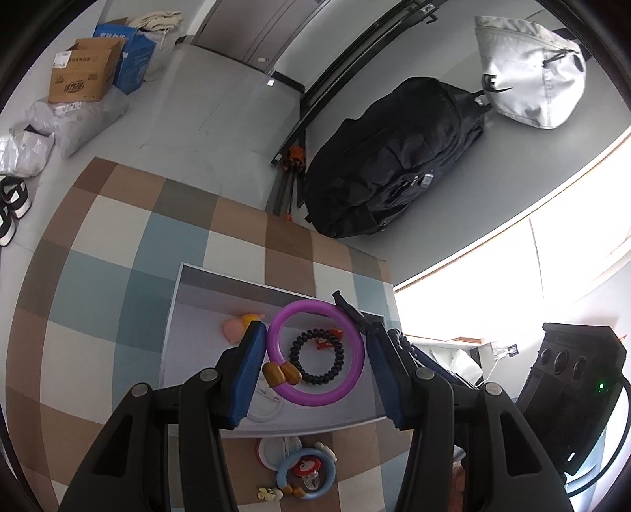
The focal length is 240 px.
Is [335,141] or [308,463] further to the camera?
[335,141]

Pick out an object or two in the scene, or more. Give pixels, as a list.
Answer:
- checked tablecloth (98,284)
- blue ring bracelet (305,478)
- grey tray (175,315)
- purple ring bracelet (315,352)

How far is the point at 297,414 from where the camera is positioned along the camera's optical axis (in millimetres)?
186

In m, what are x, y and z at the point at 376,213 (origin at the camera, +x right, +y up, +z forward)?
(0.126, 0.115, 0.483)

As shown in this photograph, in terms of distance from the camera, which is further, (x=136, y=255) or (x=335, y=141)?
(x=335, y=141)

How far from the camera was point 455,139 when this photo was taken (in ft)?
1.090

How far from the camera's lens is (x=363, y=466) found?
0.190 metres

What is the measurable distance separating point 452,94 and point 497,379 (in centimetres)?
180.3

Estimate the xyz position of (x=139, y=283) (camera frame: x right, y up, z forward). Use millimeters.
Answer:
(-140, -12, 157)

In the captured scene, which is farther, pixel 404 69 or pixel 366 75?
pixel 366 75

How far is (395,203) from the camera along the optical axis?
46.9 centimetres

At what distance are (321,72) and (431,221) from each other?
7.046 feet

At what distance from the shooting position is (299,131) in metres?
0.946

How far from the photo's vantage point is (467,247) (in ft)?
1.233

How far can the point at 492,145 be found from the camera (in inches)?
13.55

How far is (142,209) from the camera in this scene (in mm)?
182

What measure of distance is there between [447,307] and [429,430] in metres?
0.703

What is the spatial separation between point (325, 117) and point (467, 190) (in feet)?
3.093
